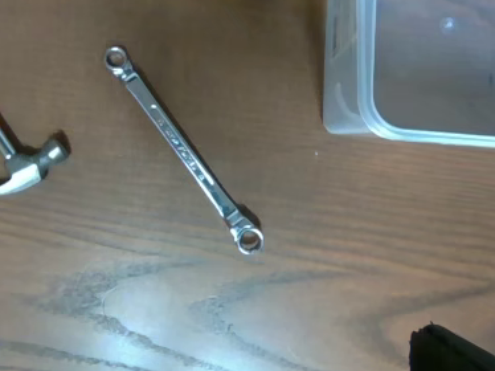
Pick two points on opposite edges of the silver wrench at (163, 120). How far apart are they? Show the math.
Real size ≈ 17.0 cm
Edges: (110, 47), (258, 251)
Apparent size = sqrt((258 - 110)^2 + (251 - 47)^2) = 252 px
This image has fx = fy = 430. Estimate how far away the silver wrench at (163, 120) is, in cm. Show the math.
Depth = focal length * real size / apparent size = 430 * 17.0 / 252 = 29.0 cm
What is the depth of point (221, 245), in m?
0.296
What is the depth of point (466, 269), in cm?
30.4
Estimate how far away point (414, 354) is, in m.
0.095
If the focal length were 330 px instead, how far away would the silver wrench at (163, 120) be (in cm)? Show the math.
Depth = focal length * real size / apparent size = 330 * 17.0 / 252 = 22.3 cm
